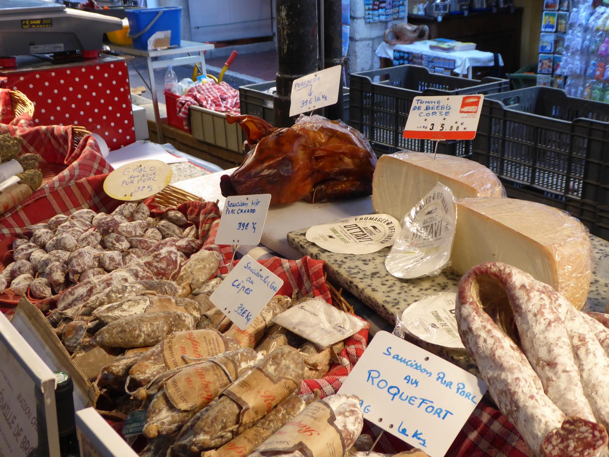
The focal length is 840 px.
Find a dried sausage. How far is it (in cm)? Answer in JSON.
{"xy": [143, 329], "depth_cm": 123.2}
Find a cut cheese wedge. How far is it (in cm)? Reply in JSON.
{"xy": [525, 243], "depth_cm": 120.3}
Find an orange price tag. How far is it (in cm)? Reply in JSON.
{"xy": [444, 117], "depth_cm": 147.6}
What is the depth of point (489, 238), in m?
1.263
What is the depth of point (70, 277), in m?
1.487
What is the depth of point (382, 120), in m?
1.988
